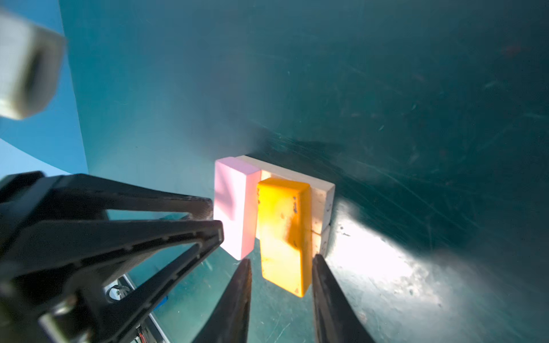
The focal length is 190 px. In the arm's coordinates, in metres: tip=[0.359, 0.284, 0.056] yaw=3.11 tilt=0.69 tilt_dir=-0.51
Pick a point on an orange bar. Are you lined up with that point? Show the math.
Orange bar: pixel (282, 231)
Where the gripper would land if lowered vertically: (286, 255)
Error right in the image ≈ -0.001 m
Error up in the image ≈ 0.013 m
Image right, in the arm's axes = (cos(yaw), sin(yaw)) = (cos(3.11), sin(3.11)) = (-1.000, 0.032)
Image up, in the arm's axes = (-sin(yaw), cos(yaw)) = (-0.032, -1.000)
Move = error right * image right + error up * image up = -0.001 * (-1.000, 0.032) + 0.013 * (-0.032, -1.000) = (0.001, -0.013) m
New position = tip + move = (0.359, 0.284) + (0.001, -0.013) = (0.360, 0.271) m
Length of the move = sqrt(0.001^2 + (-0.013)^2) = 0.013 m
Lined up (within 0.02 m)? 0.013 < 0.02, so yes
